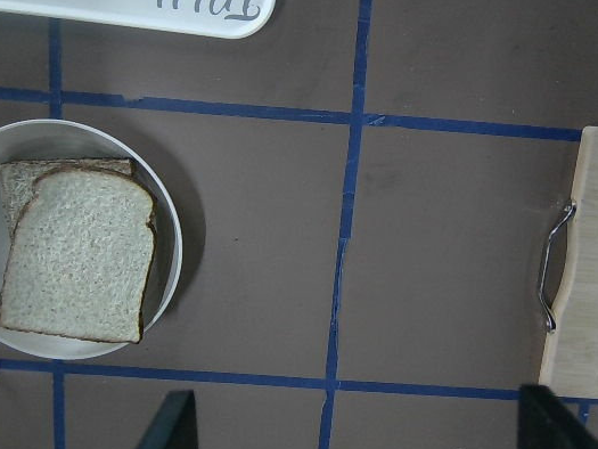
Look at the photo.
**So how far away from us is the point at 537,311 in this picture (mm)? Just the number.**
466

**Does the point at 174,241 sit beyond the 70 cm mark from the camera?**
no

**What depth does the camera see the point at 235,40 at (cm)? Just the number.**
41.8

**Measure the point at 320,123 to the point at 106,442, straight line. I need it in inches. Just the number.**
13.9

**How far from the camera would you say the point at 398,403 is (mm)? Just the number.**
489

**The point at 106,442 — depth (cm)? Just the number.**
50.3

